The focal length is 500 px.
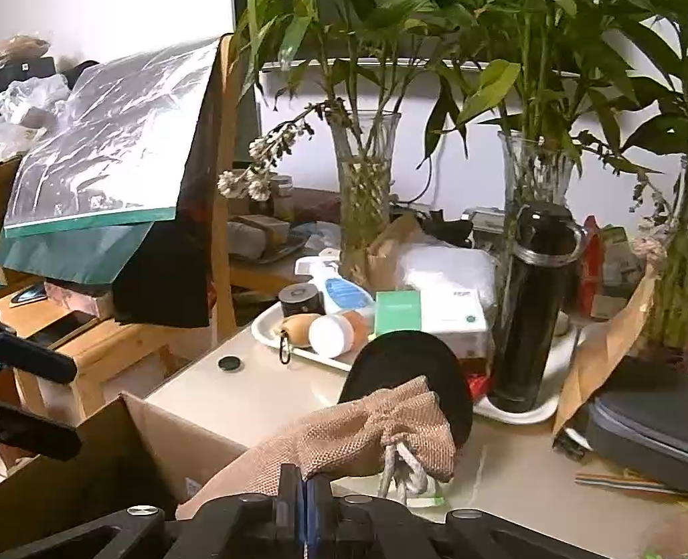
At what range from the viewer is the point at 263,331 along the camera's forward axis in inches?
28.52

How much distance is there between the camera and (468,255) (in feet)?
2.509

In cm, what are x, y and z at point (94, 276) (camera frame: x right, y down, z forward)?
(-41.8, -1.6, 77.4)

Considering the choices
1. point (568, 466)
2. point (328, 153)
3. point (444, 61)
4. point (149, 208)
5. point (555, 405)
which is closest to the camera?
point (568, 466)

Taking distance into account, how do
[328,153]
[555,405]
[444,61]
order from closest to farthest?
[555,405]
[444,61]
[328,153]

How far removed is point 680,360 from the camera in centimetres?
56.5

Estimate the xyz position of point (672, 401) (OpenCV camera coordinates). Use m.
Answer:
(0.359, 0.115, 0.448)

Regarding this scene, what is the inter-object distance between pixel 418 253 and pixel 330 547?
0.707 metres

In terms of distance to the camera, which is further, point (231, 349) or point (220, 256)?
point (220, 256)

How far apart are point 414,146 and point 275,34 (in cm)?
68.8

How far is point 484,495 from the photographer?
18.04 inches

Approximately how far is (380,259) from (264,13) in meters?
0.396

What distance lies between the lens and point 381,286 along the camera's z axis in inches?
28.37

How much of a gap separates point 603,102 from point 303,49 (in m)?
0.417

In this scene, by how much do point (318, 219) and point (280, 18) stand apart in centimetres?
75.6

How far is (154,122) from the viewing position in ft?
2.867

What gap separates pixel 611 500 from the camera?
0.437m

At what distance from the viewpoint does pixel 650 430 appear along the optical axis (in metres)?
0.418

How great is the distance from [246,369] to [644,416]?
49.3 cm

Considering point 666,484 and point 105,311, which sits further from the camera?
point 105,311

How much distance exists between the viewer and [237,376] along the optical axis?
0.644m

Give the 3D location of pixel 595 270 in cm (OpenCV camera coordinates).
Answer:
(48.5, -3.3, 88.7)

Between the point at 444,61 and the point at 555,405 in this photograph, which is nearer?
the point at 555,405
